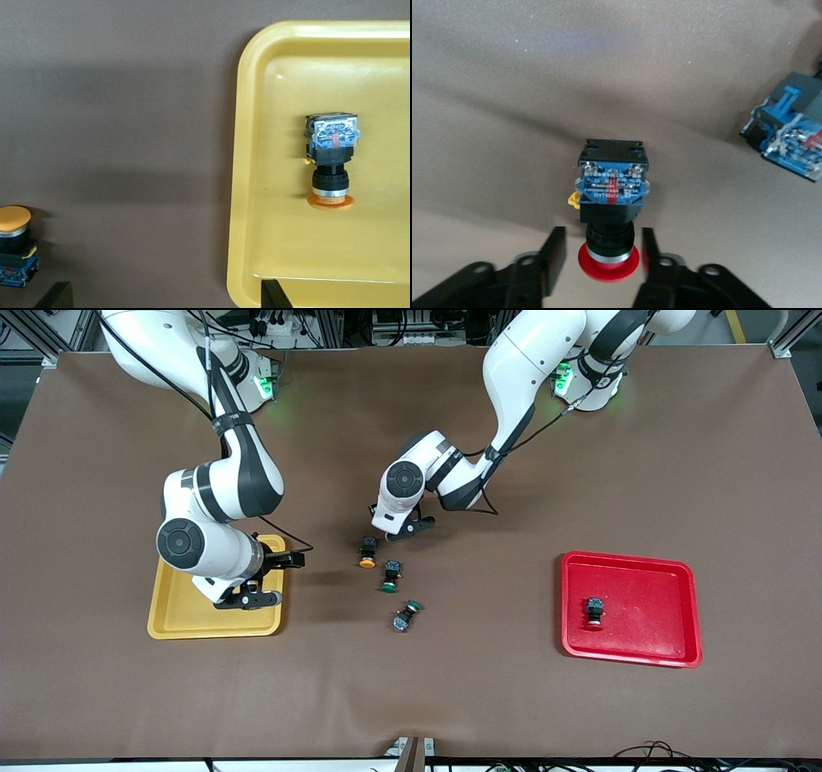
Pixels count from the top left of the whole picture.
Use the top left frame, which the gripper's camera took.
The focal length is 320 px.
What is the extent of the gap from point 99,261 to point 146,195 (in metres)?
0.096

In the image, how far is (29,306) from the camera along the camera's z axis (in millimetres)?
350

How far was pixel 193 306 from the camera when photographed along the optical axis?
341 millimetres

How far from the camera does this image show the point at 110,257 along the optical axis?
32.9 centimetres

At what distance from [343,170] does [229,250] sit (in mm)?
121

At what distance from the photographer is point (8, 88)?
0.937ft

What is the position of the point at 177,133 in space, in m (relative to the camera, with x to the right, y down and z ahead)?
(-0.025, -0.019, 0.292)

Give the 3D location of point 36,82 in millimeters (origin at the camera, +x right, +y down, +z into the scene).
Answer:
(-152, -64, 283)

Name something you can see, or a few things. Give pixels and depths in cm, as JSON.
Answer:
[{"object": "yellow tray", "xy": [252, 134], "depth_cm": 26.7}]

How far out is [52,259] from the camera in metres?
0.332

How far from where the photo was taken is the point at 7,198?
12.39 inches

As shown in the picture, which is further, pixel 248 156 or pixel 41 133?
pixel 41 133

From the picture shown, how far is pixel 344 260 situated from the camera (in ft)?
1.058

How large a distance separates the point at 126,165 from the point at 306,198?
173 mm

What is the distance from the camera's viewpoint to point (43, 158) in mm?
302

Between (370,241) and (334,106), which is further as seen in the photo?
(370,241)

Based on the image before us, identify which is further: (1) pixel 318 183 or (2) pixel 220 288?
(2) pixel 220 288

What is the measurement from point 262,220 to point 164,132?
4.99 inches
